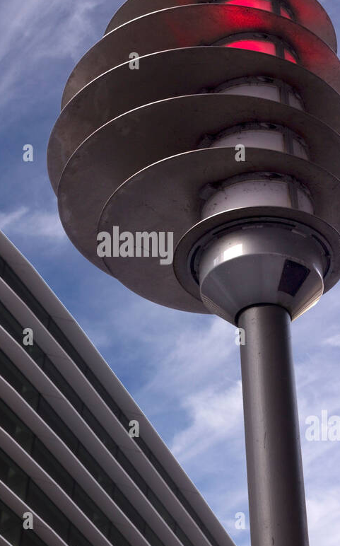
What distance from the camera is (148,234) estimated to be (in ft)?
19.9

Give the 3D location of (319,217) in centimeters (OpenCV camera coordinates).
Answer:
(94, -35, 546)

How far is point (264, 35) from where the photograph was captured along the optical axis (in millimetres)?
6208

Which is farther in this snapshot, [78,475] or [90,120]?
[78,475]

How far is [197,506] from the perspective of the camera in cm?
3442

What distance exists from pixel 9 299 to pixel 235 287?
19.9 metres

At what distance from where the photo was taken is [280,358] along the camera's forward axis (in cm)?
447

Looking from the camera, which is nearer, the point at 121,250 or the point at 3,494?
the point at 121,250

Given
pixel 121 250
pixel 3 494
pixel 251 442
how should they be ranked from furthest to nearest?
pixel 3 494 → pixel 121 250 → pixel 251 442

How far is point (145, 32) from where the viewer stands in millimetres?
6146

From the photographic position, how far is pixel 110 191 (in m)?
6.23

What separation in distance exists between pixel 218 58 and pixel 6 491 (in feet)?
58.1

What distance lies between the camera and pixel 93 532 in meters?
25.1

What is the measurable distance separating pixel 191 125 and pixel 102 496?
22248mm

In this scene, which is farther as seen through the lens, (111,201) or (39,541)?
(39,541)

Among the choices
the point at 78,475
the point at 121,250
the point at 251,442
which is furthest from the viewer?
the point at 78,475

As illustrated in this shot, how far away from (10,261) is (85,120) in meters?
20.0

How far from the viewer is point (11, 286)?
84.5 feet

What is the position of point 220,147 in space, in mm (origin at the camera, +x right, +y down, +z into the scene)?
(313, -785, 5401)

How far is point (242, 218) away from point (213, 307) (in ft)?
1.89

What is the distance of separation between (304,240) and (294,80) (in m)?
1.30

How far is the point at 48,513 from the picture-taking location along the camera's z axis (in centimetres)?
2370

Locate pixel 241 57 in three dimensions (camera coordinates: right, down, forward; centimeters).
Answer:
(47, -142, 572)
